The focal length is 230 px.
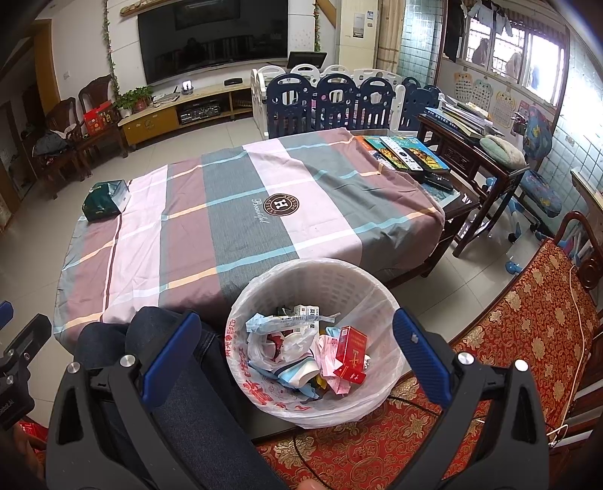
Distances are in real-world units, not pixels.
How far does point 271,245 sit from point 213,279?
130 mm

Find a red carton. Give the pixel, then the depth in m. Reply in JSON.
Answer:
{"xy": [351, 352], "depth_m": 0.369}

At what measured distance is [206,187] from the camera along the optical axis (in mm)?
587

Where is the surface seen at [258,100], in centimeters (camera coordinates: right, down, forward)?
(-34.3, -122.8, 167.8)

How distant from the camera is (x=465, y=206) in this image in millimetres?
575

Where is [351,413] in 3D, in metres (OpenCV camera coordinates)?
(0.071, 0.228, 0.247)

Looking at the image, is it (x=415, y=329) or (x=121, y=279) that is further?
(x=121, y=279)

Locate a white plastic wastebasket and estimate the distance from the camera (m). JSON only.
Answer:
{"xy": [341, 281], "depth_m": 0.432}

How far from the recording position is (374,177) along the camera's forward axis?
0.618 metres

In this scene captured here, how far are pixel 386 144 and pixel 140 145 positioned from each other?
256.3 cm

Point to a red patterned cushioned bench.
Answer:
[519,324]

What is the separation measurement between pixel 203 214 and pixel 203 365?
0.350 metres

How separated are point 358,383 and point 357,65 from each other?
2.988 m

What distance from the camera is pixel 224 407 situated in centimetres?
25.5

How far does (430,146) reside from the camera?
0.973m

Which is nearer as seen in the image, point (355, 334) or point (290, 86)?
point (355, 334)

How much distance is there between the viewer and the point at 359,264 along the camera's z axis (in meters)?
0.486

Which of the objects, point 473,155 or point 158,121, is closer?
point 473,155

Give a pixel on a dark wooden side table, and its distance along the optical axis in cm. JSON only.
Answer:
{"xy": [478, 159], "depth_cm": 70.4}

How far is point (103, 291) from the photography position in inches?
14.40

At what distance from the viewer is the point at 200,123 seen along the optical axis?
7.256ft
